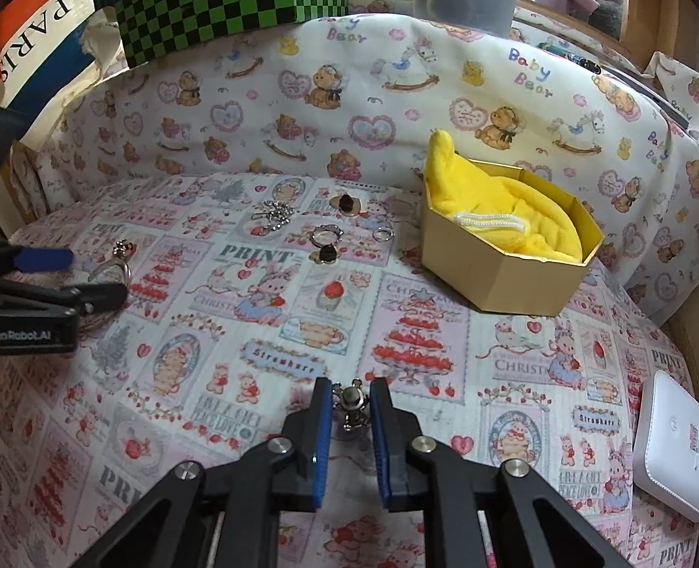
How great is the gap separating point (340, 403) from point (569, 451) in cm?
11.7

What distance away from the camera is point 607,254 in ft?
0.716

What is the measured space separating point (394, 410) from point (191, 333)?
0.120 metres

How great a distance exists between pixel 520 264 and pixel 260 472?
13.5cm

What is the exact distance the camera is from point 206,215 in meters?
0.227

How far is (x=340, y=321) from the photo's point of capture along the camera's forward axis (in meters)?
0.159

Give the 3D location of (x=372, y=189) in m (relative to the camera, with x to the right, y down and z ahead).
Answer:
(0.019, -0.078, 0.242)

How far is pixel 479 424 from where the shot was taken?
0.391 ft

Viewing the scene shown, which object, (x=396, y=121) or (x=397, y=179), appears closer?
(x=396, y=121)

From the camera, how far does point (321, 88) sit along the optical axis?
196mm

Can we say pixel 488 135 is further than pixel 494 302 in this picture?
Yes

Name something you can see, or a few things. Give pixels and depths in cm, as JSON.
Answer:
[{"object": "small charm", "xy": [350, 404], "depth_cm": 11.7}]

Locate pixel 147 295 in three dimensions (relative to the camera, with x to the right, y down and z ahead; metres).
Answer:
(-0.135, 0.005, 0.172)

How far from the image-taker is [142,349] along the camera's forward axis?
0.144 m

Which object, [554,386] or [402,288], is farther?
[402,288]

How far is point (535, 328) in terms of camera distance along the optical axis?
0.483 ft

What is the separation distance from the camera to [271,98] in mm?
212

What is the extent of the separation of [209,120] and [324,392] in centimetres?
26.2
